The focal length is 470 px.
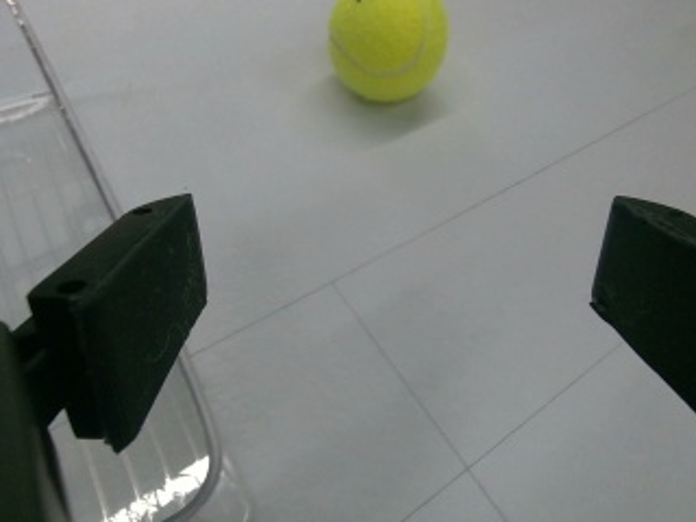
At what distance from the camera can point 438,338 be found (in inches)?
7.67

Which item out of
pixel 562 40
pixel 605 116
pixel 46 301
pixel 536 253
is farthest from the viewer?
pixel 562 40

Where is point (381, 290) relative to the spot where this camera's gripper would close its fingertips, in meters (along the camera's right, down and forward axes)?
(0.005, 0.017, 0.099)

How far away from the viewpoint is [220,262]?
8.31 inches

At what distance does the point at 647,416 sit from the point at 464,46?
0.251 m

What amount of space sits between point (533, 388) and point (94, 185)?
0.717 feet

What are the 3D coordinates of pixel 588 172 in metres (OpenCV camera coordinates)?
(0.133, -0.049, 0.254)

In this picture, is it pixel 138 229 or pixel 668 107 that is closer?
pixel 138 229

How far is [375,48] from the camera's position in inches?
9.23

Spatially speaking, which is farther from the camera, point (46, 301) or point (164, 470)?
point (164, 470)

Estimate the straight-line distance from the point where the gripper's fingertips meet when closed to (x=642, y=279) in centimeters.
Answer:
5.1

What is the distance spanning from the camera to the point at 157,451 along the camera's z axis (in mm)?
165

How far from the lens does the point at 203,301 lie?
0.102m

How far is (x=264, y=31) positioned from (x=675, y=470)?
324 mm

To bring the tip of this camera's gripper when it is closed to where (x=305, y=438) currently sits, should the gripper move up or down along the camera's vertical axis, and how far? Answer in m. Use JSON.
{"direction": "down", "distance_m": 0.068}

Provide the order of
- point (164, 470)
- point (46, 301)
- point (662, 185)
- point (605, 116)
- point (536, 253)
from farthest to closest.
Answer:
1. point (605, 116)
2. point (662, 185)
3. point (536, 253)
4. point (164, 470)
5. point (46, 301)

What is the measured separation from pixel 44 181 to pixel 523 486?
247 millimetres

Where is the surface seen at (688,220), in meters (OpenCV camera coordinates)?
(0.061, -0.007, 0.081)

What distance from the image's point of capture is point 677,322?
0.076 metres

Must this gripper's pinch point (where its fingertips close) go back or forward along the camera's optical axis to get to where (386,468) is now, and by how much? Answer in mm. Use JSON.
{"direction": "forward", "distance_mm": 59}

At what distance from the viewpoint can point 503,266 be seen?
8.52 inches

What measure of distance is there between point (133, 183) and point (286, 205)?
0.247 feet

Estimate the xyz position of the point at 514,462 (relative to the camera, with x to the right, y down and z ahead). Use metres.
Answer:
(0.061, 0.073, 0.169)

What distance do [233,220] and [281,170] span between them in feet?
0.127

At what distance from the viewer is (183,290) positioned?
0.093 m

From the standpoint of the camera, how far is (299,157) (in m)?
0.249

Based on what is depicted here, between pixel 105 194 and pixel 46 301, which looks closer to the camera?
pixel 46 301
